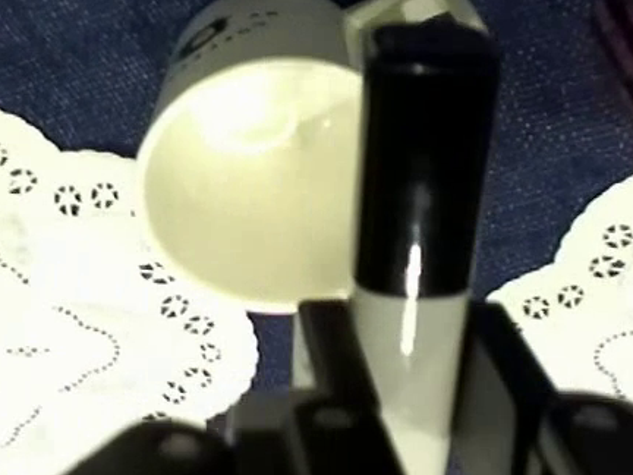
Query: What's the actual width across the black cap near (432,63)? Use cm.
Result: It measures about 1.7 centimeters.
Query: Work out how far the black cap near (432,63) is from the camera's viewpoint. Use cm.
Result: 15.1 centimeters, roughly.
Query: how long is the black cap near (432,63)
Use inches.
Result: About 1.6 inches, I think.
